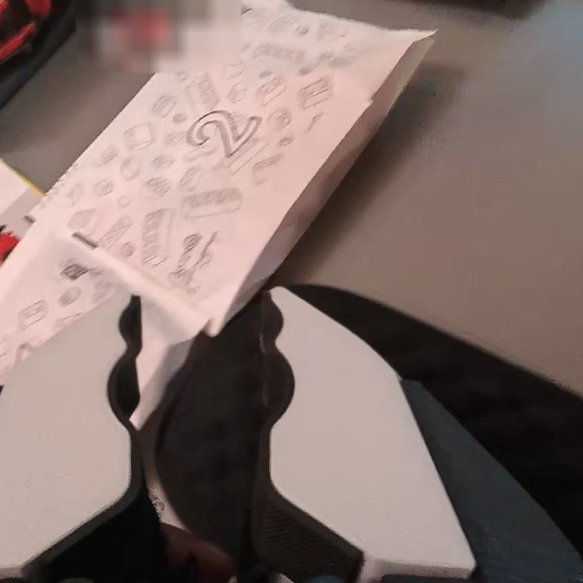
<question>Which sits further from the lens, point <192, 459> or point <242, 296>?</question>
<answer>point <242, 296></answer>
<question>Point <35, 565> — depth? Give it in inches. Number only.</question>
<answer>2.2</answer>
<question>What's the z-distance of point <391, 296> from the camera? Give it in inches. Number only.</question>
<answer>9.4</answer>
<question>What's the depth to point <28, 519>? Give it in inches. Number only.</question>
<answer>2.4</answer>
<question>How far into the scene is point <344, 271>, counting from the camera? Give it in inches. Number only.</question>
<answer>9.7</answer>
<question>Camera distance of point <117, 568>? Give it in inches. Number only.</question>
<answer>2.7</answer>
